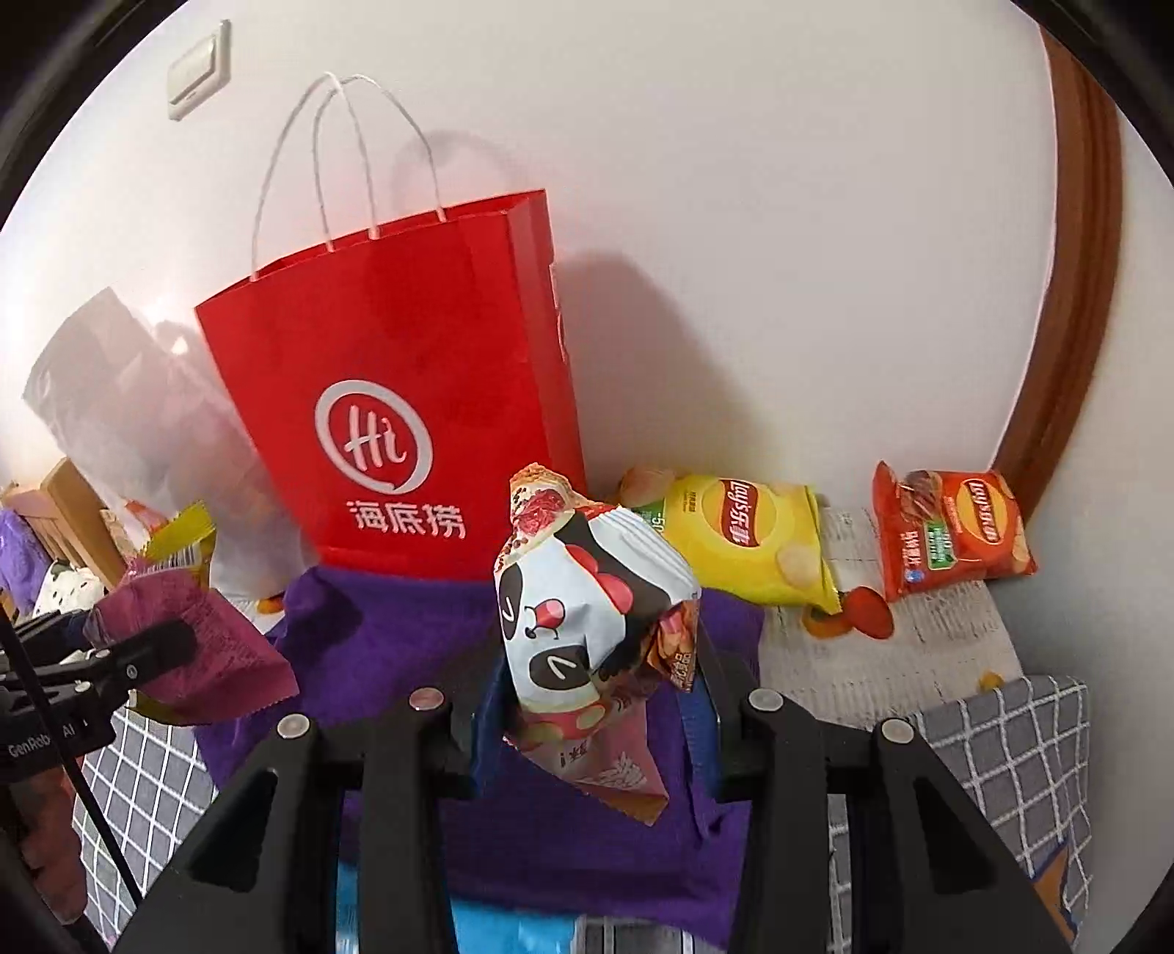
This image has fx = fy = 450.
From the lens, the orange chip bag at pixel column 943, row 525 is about 30.7 centimetres away.
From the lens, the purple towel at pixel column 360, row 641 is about 31.2 centimetres away.
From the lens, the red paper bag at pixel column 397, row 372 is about 21.4 centimetres away.
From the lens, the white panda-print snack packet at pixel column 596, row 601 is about 8.6 centimetres away.
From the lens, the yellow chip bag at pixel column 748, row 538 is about 32.2 centimetres away.
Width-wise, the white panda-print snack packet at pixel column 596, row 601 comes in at 4.1 centimetres.
